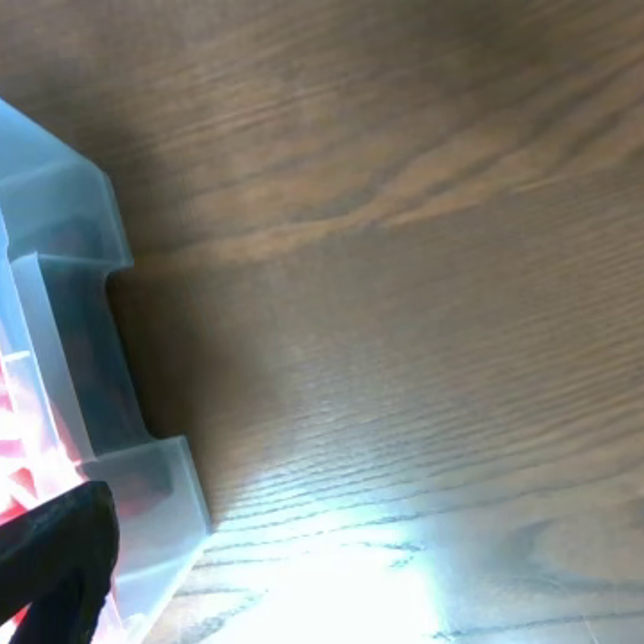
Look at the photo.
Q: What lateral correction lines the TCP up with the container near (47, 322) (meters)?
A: 0.133 m to the left
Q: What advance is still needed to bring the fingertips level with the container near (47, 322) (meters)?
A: approximately 0.123 m
